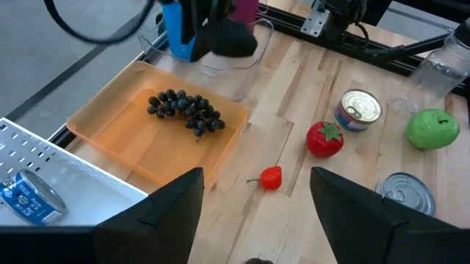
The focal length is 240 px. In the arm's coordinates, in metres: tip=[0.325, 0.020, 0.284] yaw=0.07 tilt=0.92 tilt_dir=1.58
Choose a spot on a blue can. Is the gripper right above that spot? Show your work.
Blue can: pixel (28, 196)
Going straight down, the gripper lands at: (228, 251)
Gap right in the image ~ -0.261 m
Gap up in the image ~ 0.051 m
Image right, in the arm's axes = (cos(yaw), sin(yaw)) = (cos(0.07), sin(0.07)) = (0.998, 0.070)
Image up, in the arm's axes = (-sin(yaw), cos(yaw)) = (-0.070, 0.998)
Move = gap right * image right + gap up * image up = -0.261 * (0.998, 0.070) + 0.051 * (-0.070, 0.998) = (-0.264, 0.033) m
Target = tip + move = (0.325, 0.020) + (-0.264, 0.033) = (0.061, 0.053) m
Distance to move = sqrt((-0.264)**2 + 0.033**2) = 0.266 m
Lined up (within 0.02 m)? 0.266 >= 0.02, so no
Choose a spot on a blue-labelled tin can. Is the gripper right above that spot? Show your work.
Blue-labelled tin can: pixel (358, 109)
Going straight down, the gripper lands at: (228, 251)
Gap right in the image ~ 0.257 m
Gap up in the image ~ 0.258 m
Image right, in the arm's axes = (cos(yaw), sin(yaw)) = (cos(0.07), sin(0.07)) = (0.998, 0.070)
Image up, in the arm's axes = (-sin(yaw), cos(yaw)) = (-0.070, 0.998)
Move = gap right * image right + gap up * image up = 0.257 * (0.998, 0.070) + 0.258 * (-0.070, 0.998) = (0.238, 0.275) m
Target = tip + move = (0.325, 0.020) + (0.238, 0.275) = (0.563, 0.295) m
Distance to move = sqrt(0.238**2 + 0.275**2) = 0.364 m
Lined up (within 0.02 m)? 0.364 >= 0.02, so no
